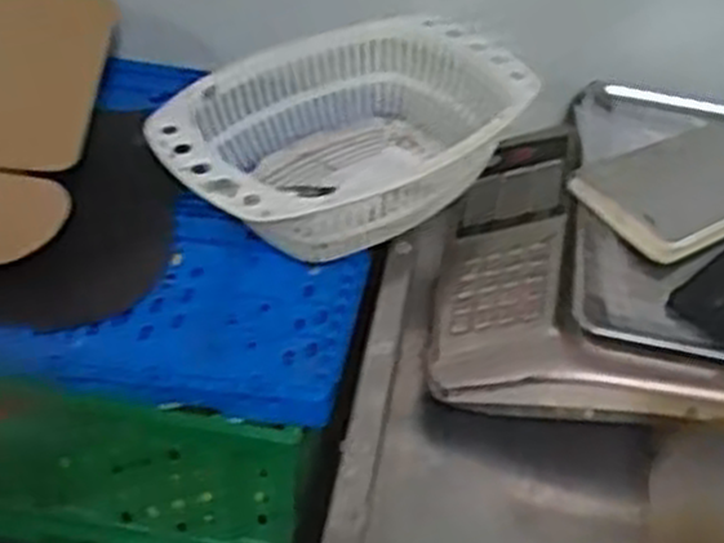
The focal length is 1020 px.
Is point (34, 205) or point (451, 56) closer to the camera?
point (34, 205)

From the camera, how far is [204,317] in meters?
0.771

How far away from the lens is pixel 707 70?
1.009 metres

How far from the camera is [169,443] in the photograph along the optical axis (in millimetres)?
794

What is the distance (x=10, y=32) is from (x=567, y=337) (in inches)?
22.24

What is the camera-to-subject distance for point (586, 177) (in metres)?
0.787

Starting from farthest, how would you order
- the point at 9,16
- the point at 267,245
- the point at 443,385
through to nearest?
the point at 9,16
the point at 267,245
the point at 443,385

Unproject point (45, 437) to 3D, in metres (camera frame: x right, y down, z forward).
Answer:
(-0.250, 0.132, 0.810)

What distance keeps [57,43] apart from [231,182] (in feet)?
0.958

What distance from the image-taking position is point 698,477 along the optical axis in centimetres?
71.8

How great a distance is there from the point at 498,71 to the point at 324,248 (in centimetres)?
21.9

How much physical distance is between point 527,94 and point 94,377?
1.338 feet

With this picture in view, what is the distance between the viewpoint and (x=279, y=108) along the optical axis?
35.46 inches

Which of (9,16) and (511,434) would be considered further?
(9,16)

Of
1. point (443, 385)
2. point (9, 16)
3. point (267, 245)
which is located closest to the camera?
point (443, 385)

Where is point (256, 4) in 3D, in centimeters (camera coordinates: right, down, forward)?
(-13.6, -34.4, 134.0)

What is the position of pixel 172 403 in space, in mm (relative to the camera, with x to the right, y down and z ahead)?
(-136, 95, 736)

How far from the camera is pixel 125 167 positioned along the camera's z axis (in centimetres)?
92.4

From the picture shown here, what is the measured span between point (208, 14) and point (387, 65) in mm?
492

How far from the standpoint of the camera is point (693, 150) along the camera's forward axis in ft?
2.767

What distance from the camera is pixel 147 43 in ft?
3.909

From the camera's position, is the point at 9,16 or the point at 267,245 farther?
the point at 9,16

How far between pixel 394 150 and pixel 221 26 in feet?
1.822
